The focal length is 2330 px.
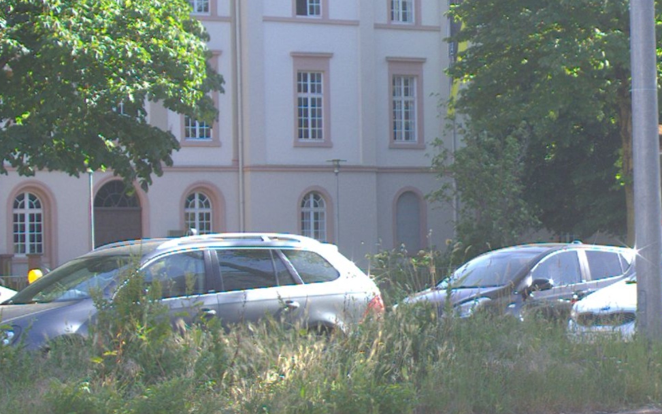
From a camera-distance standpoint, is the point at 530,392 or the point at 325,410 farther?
the point at 530,392

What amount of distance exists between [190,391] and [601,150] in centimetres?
5842

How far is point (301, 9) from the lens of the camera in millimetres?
79382

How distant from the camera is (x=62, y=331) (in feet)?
61.6

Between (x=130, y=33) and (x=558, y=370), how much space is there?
18744mm

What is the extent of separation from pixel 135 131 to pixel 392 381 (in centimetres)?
2216

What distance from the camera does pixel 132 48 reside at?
1384 inches

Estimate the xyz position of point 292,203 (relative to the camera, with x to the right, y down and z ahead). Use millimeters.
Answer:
(-1301, -136, 78886)

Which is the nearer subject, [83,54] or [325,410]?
[325,410]

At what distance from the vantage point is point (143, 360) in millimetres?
16550

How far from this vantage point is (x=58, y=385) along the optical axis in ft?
52.7

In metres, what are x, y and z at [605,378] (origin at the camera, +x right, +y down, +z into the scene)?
(2.16, 1.34, 18.25)

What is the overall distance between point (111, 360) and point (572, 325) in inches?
181

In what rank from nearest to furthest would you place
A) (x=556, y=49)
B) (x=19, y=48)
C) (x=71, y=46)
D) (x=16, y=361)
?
(x=16, y=361) → (x=71, y=46) → (x=19, y=48) → (x=556, y=49)

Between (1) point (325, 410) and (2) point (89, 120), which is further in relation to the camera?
(2) point (89, 120)

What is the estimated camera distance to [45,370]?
16239 millimetres

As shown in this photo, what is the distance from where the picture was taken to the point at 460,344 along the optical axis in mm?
18297

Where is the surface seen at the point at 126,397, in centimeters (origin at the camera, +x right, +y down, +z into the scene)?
(-137, 127, 1559)

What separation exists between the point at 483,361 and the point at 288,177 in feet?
200

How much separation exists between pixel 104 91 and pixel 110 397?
79.3 ft

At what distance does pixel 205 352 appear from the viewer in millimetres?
16756

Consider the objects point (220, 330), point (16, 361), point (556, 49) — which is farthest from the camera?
point (556, 49)

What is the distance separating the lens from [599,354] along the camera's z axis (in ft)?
62.8
